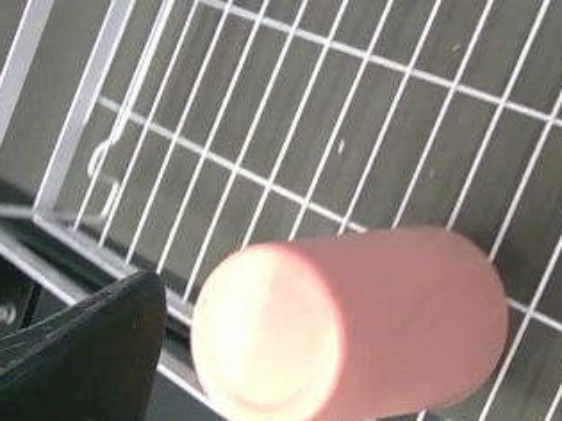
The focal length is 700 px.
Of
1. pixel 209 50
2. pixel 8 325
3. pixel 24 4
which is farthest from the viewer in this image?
pixel 24 4

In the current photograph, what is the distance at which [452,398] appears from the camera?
298mm

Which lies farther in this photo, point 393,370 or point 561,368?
point 561,368

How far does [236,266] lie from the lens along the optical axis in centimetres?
23.6

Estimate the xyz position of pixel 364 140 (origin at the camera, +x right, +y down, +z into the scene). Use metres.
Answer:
(0.050, -0.042, 0.409)

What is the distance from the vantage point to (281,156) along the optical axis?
441 millimetres

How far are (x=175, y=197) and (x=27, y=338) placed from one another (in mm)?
384

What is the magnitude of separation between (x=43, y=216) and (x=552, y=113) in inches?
13.19

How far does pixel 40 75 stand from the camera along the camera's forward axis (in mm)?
584

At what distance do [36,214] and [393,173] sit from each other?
24.0cm

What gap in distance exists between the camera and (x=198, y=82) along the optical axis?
487 mm

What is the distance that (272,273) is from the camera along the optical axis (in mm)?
228

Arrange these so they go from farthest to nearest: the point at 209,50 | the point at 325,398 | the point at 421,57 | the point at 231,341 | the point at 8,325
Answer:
the point at 8,325 → the point at 209,50 → the point at 421,57 → the point at 231,341 → the point at 325,398

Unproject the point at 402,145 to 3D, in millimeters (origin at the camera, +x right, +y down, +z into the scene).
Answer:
(70, -37, 395)

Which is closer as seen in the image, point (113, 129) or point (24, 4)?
point (113, 129)

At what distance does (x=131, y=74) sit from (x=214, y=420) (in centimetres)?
25.0

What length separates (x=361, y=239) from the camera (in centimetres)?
26.5

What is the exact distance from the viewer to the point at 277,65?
45.0 cm

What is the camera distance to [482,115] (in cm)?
36.8

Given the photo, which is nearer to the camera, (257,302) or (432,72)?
(257,302)

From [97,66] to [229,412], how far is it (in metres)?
0.311

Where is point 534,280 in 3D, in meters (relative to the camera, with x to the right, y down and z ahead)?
(0.130, 0.036, 0.345)

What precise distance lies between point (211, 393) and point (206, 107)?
27.7cm
